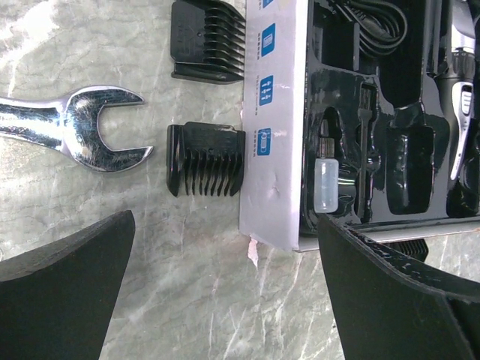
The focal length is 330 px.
**which direction does the silver open-end wrench at (54, 123) need to be dragged to reach the box at (279, 97), right or left?**
Right

**Does a 48 millimetres forward stroke of the gripper leave the fingertips short of the box at (279, 97)? Answer yes or no.**
Yes

